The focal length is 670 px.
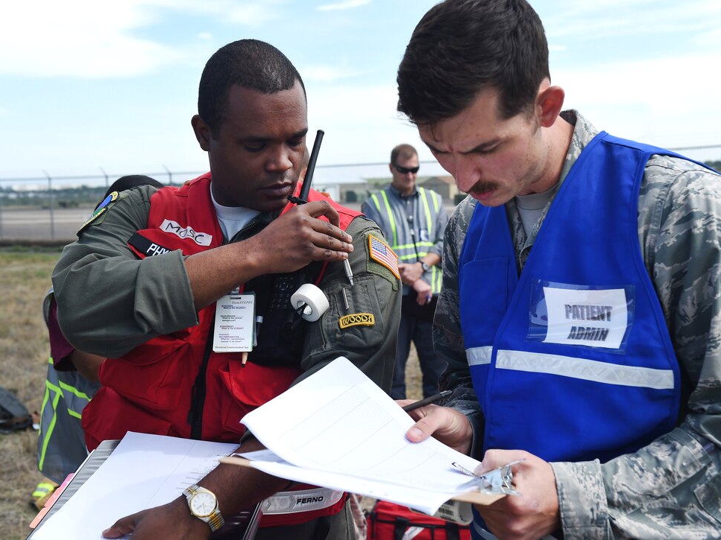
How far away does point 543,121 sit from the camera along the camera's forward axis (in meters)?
1.48

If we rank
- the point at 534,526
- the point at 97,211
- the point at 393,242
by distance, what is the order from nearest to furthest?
the point at 534,526, the point at 97,211, the point at 393,242

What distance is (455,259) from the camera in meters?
1.86

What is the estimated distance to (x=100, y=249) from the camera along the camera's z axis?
6.10 ft

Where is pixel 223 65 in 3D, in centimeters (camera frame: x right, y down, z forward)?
(-41, -61, 201)

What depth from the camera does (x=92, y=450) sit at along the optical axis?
202 cm

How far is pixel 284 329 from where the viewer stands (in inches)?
71.6

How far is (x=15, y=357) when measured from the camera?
7223 mm

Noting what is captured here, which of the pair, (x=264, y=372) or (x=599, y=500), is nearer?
(x=599, y=500)

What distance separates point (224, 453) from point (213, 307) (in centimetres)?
40

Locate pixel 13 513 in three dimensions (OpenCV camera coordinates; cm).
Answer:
(-205, 144, 399)

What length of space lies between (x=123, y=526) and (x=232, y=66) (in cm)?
127

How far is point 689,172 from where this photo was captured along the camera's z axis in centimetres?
134

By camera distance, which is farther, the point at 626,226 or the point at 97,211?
the point at 97,211

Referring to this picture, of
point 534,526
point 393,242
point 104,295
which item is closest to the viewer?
point 534,526

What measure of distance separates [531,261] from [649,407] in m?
0.38

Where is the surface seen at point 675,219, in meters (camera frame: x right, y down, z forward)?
(0.61, -0.10, 1.30)

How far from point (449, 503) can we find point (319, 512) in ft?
2.08

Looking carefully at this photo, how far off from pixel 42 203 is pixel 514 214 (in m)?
23.1

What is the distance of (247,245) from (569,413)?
0.89 m

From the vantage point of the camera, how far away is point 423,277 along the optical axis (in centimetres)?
574

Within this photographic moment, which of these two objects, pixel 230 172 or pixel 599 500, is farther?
pixel 230 172

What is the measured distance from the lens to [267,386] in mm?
1776
